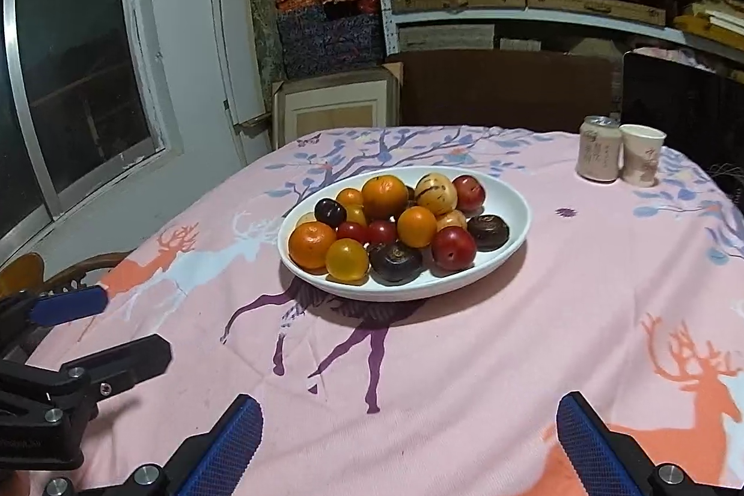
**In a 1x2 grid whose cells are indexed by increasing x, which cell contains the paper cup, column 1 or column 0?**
column 1

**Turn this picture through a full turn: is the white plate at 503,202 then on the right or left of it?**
right

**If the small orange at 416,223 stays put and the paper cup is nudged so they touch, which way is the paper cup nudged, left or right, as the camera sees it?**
left

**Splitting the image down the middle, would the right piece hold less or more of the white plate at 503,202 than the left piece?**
more

